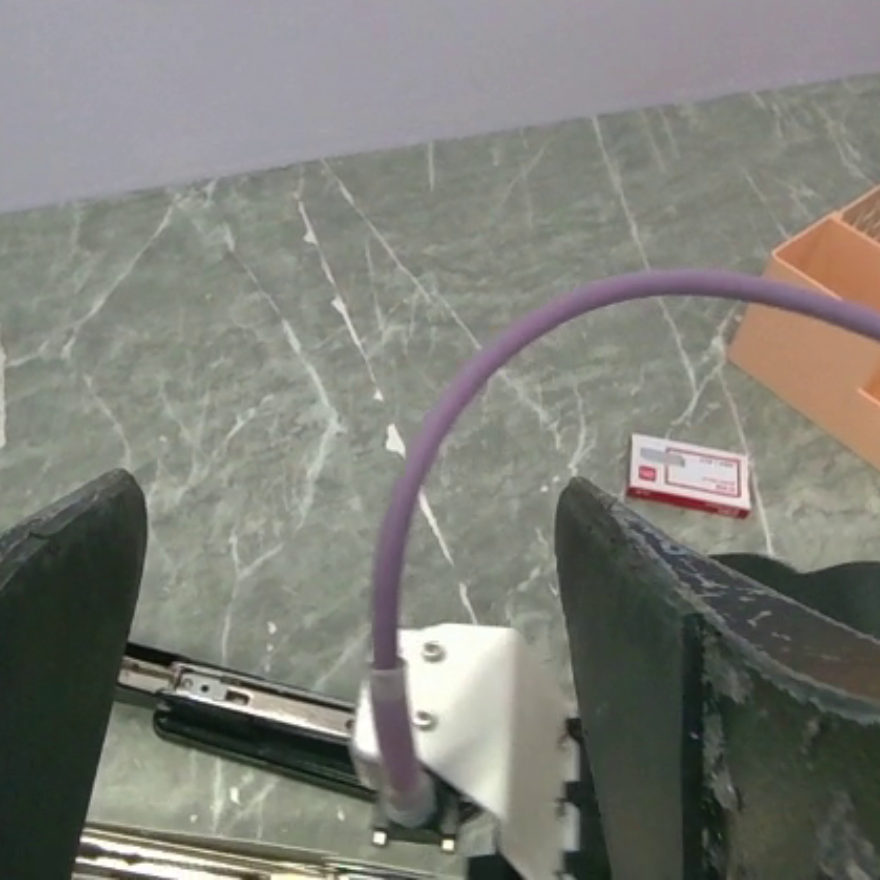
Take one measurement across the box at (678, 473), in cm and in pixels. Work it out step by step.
Real span ≈ 6.7 cm
Edge pixels: (631, 464), (749, 488)
Apparent span = √((749 − 631)² + (488 − 464)²) = 120 px
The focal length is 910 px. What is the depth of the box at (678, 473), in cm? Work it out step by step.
Depth = focal length × real span ÷ apparent span = 910 × 6.7 ÷ 120 = 50.8 cm
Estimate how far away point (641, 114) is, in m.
0.784
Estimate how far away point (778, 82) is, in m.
0.821
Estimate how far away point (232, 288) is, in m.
0.623
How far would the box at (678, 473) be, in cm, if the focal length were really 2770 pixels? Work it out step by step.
Depth = focal length × real span ÷ apparent span = 2770 × 6.7 ÷ 120 = 154.7 cm
